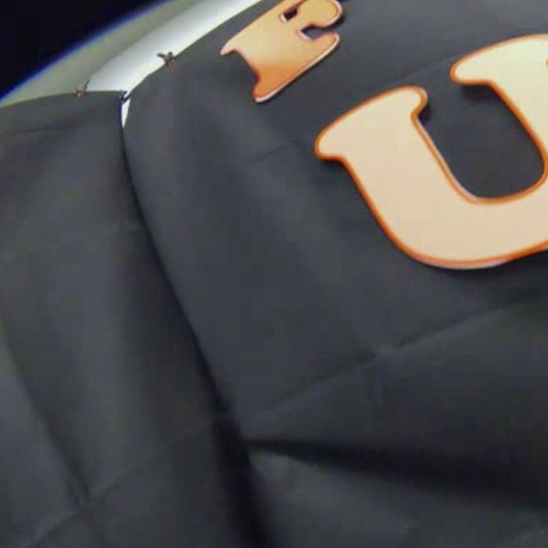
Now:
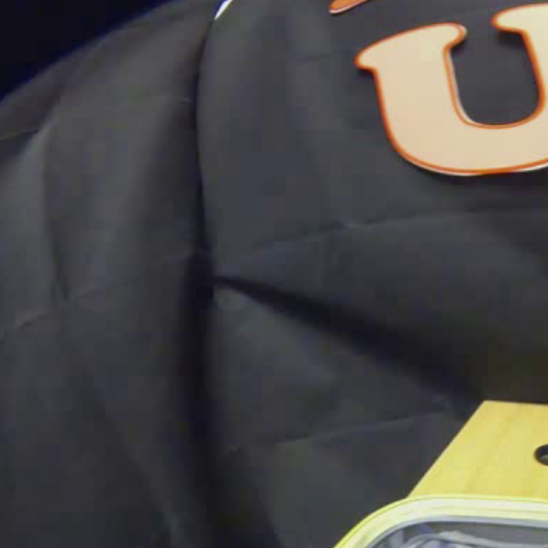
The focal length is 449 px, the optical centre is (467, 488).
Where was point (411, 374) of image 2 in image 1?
[495, 500]
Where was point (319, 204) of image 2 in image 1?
[338, 335]
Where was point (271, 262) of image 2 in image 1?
[303, 411]
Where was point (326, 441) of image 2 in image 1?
out of view
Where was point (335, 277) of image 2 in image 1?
[381, 414]
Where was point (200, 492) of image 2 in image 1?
out of view
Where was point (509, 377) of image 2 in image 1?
out of view
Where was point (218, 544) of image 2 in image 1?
out of view
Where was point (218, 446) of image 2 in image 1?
out of view
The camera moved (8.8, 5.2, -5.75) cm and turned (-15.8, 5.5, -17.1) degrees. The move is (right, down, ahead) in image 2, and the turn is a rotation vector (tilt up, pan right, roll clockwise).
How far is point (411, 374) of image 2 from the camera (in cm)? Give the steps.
Match in image 1: (495, 500)
Lens distortion: too large to triangulate
Depth by eye ≈ 68.8 cm
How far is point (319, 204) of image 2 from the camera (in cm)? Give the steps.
Match in image 1: (338, 335)
Lens distortion: too large to triangulate
Depth by eye ≈ 47.5 cm
